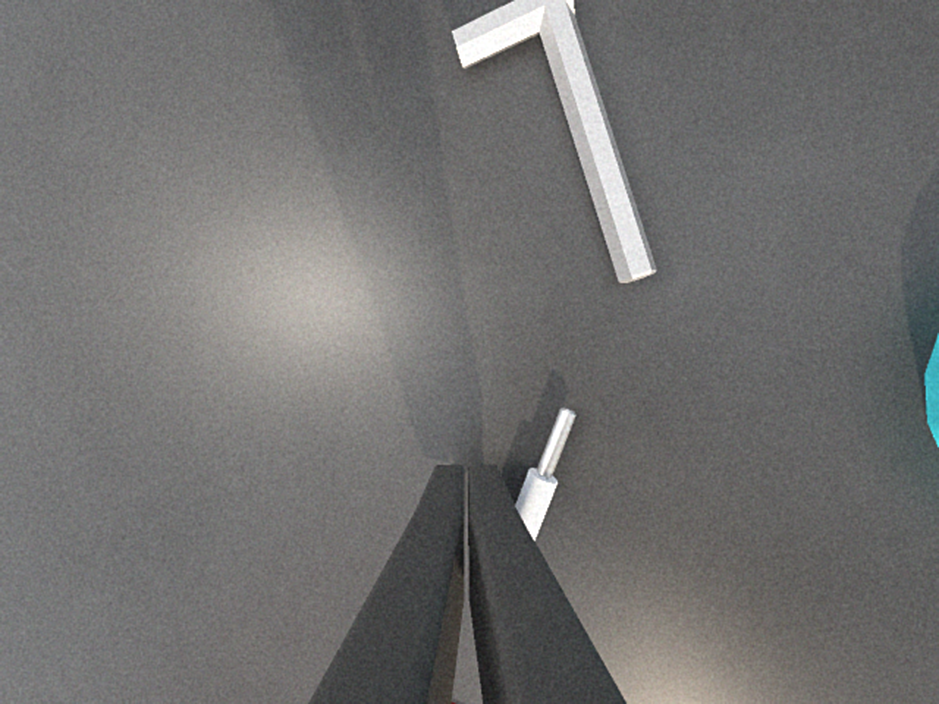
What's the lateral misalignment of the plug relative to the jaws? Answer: right 19 millimeters
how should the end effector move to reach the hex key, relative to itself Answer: right 26 millimeters, then up 93 millimeters, then forward 4 millimeters
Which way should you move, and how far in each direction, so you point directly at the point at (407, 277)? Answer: left 16 millimeters, then up 57 millimeters
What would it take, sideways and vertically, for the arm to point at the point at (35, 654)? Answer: left 154 millimeters, then down 75 millimeters
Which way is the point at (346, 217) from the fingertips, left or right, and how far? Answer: left 34 millimeters
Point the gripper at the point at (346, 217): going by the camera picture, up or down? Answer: up
